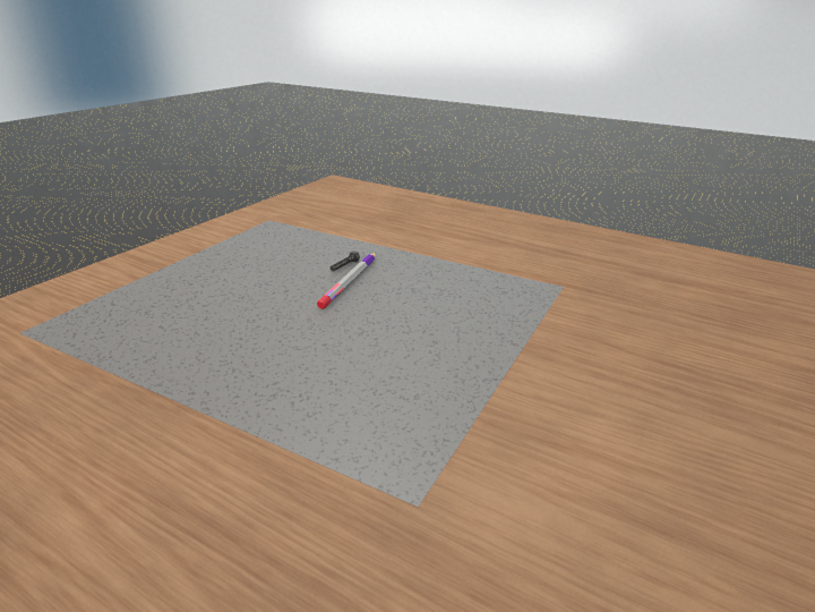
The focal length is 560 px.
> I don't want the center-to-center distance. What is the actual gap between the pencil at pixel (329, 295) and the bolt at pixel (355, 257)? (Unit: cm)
0.6 centimetres
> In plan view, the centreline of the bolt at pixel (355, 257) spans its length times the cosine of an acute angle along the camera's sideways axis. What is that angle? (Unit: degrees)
57 deg
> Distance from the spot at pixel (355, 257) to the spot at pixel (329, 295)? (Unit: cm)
8.5 centimetres
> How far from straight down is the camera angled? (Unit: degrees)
61 deg
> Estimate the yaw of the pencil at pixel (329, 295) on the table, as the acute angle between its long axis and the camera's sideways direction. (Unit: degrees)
70 deg
